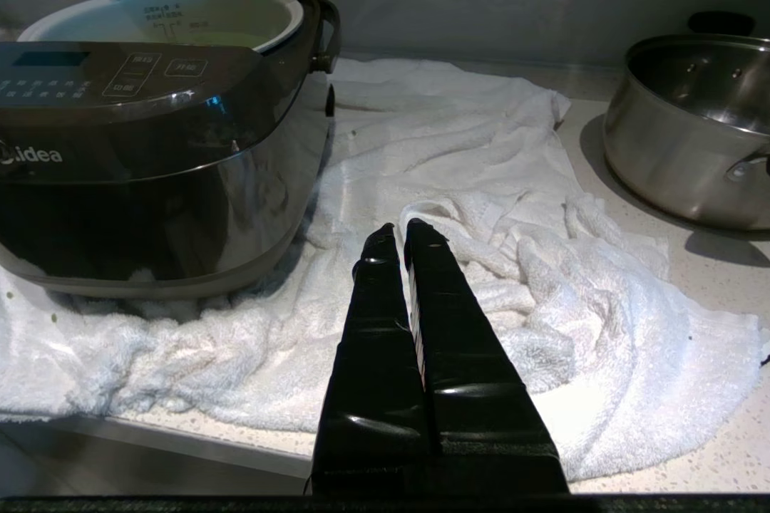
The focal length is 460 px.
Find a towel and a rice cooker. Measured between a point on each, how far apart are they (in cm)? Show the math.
Towel: pixel (637, 364), depth ≈ 32.2 cm
Rice cooker: pixel (117, 155), depth ≈ 24.2 cm
Gap across the image ≈ 35.0 cm
Depth gap = 32.2 - 24.2 = 8.0 cm
Distance = √(gap across the image² + depth gap²) = √(35.0² + 8.0²) = 35.9 cm
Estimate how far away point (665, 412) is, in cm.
30.9
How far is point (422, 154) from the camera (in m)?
0.522
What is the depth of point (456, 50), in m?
0.677
